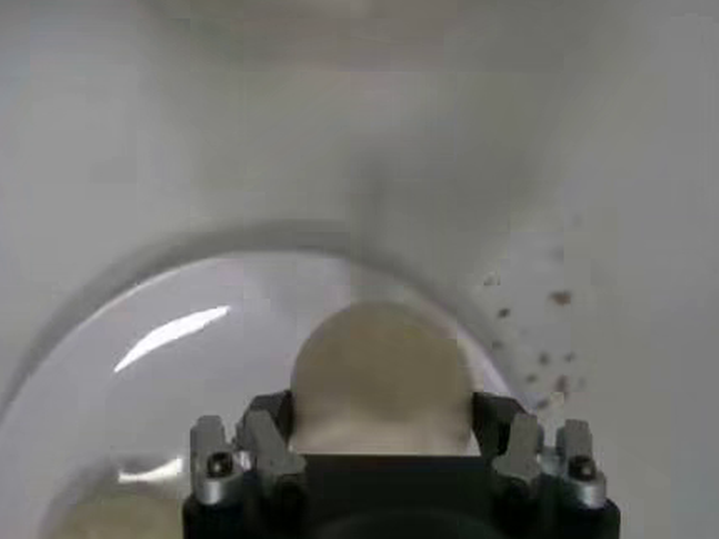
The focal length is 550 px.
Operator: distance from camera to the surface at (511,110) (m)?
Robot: Approx. 0.380 metres.
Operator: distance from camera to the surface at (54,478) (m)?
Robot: Approx. 0.298 metres.
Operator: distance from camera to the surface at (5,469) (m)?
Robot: Approx. 0.288 metres.
